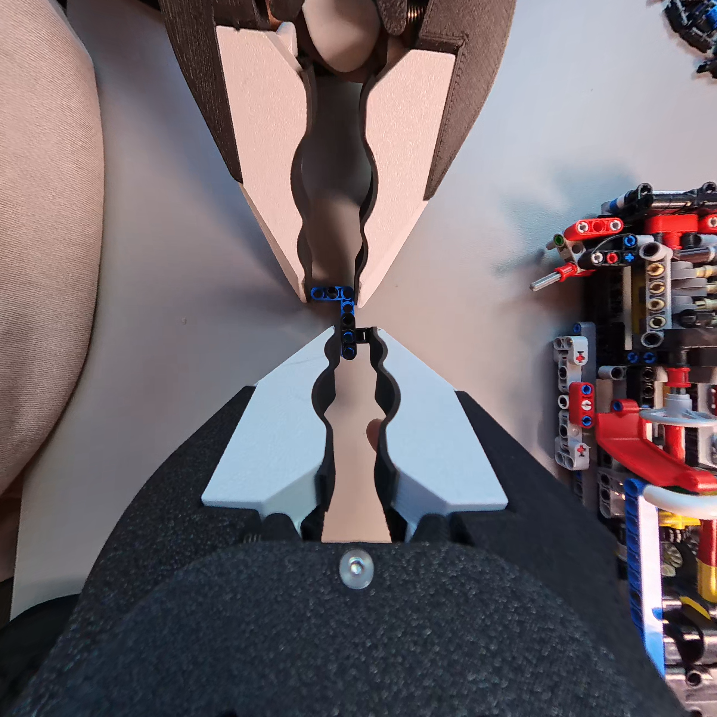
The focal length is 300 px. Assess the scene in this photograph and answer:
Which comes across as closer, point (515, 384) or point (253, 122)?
point (253, 122)

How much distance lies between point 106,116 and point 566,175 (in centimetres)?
25.8

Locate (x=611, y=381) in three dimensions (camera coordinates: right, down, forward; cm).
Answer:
(13.9, 1.3, 16.5)

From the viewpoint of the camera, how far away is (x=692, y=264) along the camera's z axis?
5.77 inches

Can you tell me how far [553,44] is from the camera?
0.558 ft

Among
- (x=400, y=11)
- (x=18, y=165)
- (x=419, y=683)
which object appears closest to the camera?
(x=419, y=683)

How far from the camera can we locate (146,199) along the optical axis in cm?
16.6

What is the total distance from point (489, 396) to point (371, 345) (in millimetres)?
85

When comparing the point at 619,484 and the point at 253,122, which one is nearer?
the point at 253,122

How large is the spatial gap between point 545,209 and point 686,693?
0.770 feet

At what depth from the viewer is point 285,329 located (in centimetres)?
16.9

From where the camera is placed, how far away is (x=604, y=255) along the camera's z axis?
0.475 feet

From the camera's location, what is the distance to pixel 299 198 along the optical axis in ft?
0.402

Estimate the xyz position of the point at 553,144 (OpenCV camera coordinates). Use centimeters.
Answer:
(11.1, -12.2, 17.1)

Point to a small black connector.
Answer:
(364,335)

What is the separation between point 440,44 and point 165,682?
147 millimetres

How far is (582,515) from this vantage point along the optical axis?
0.061 meters

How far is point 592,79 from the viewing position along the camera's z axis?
0.171 metres
